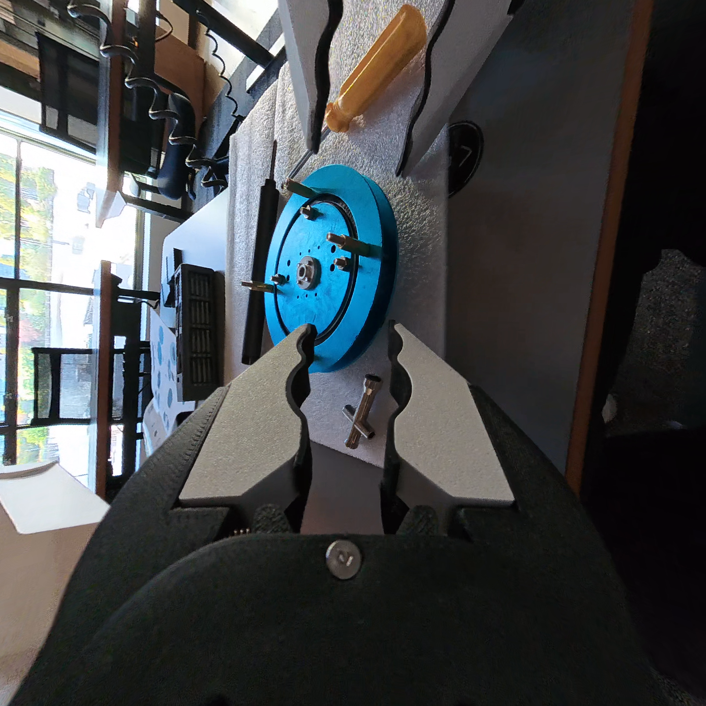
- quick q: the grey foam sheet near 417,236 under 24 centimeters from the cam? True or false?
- True
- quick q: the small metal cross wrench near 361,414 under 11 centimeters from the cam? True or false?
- False
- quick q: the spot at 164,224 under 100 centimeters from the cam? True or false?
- False
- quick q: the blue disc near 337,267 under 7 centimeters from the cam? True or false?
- False
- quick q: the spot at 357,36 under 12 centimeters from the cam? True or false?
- False
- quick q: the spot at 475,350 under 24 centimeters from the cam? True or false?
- True
